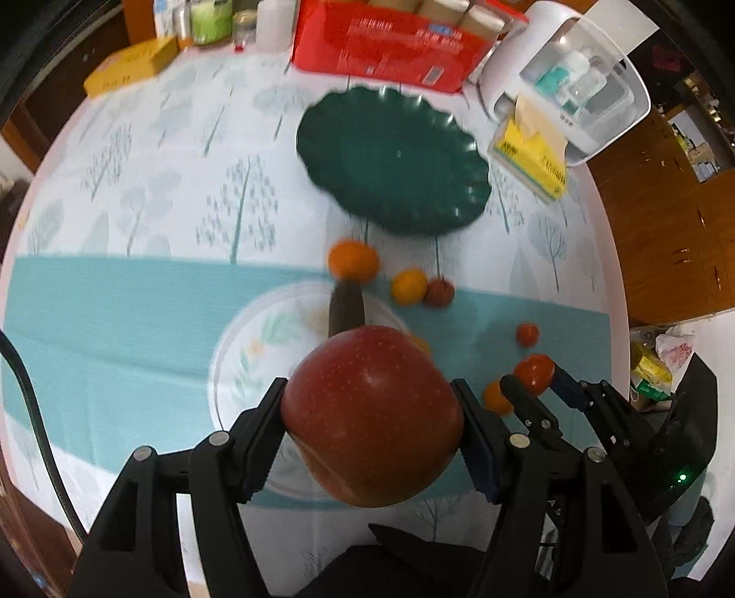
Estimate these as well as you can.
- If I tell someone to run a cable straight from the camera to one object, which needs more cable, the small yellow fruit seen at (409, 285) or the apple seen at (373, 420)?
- The small yellow fruit.
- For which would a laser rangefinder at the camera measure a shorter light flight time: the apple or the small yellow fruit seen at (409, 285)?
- The apple.
